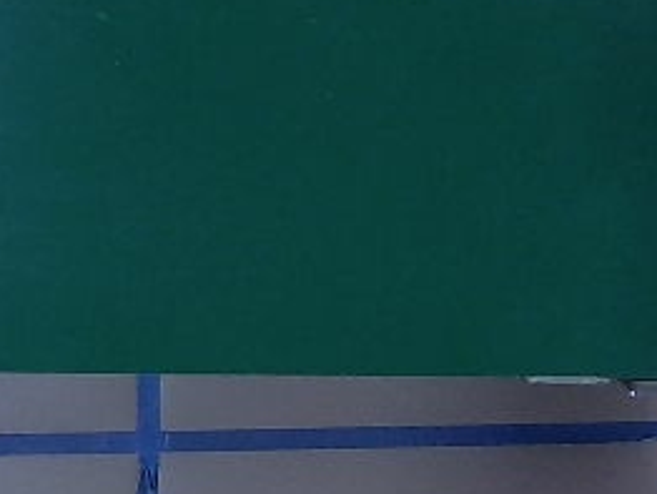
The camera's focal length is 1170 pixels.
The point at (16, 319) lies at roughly 0.415 meters from the camera.
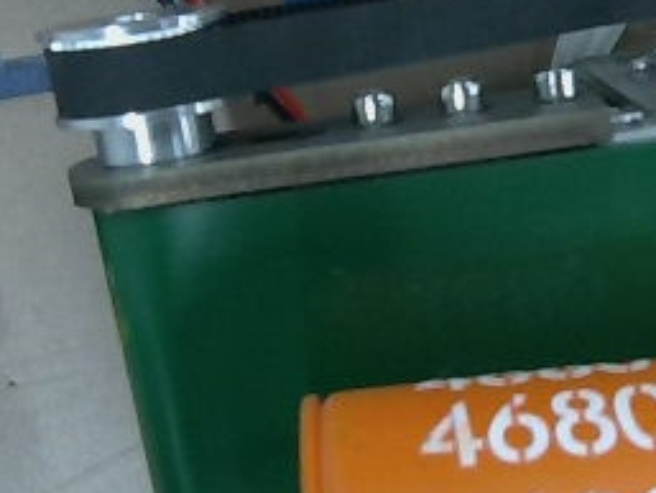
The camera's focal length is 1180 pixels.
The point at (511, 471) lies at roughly 0.162 meters from the camera.
